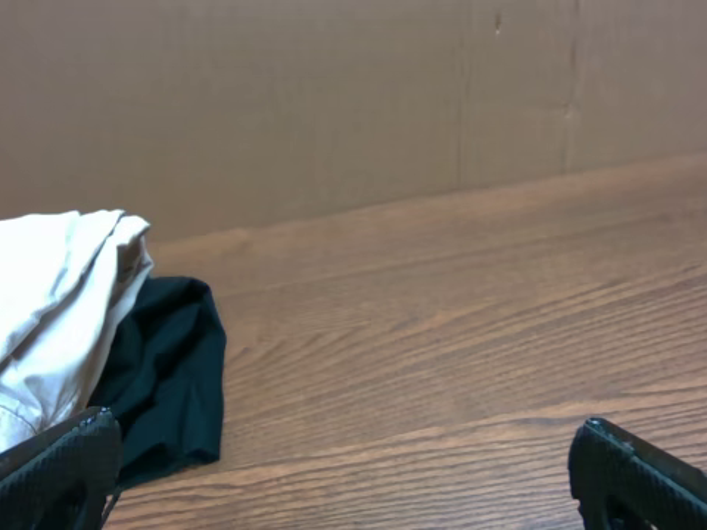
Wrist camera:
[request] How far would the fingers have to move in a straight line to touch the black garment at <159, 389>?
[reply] roughly 10.9 inches
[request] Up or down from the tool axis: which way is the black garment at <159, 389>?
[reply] down
